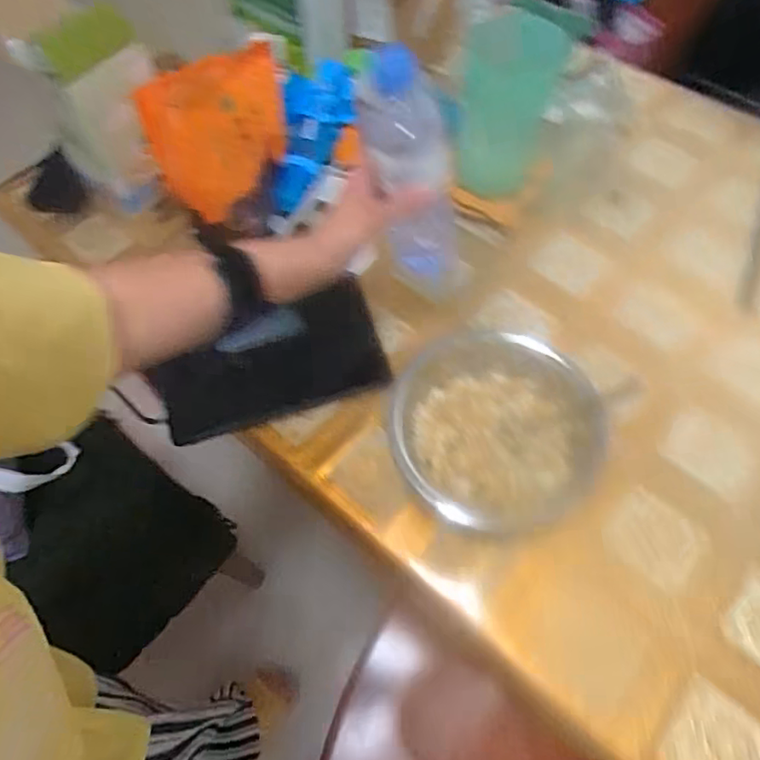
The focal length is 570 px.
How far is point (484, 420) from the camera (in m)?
0.542
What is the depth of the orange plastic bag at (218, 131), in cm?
63.9
